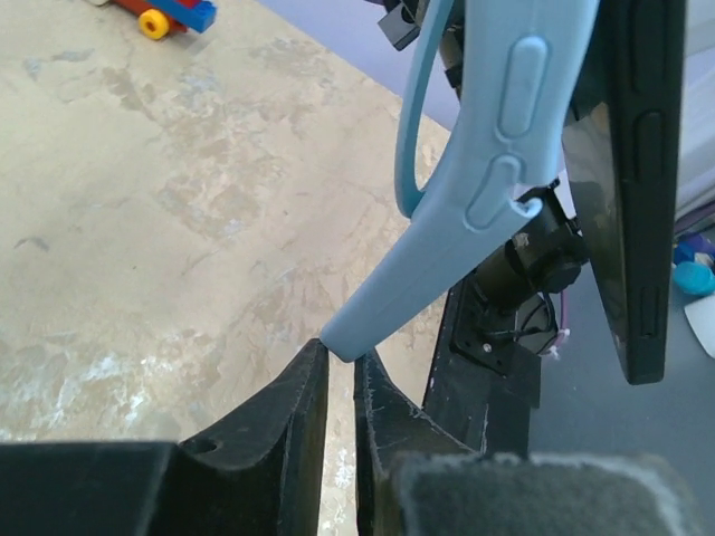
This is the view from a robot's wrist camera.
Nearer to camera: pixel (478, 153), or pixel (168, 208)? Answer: pixel (478, 153)
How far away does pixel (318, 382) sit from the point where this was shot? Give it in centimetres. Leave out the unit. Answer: 11.5
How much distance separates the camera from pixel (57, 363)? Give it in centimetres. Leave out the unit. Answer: 31.7
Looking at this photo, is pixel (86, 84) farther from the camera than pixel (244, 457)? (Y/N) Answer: Y
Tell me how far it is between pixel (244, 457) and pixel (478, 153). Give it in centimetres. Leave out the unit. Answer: 6.1
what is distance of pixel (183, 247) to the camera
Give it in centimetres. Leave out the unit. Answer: 40.7
